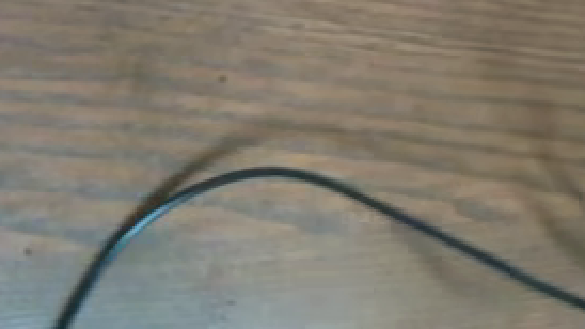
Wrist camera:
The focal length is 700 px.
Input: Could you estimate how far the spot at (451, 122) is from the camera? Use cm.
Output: 34.7
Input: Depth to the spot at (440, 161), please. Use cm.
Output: 34.5
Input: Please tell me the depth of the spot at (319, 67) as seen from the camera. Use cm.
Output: 33.2
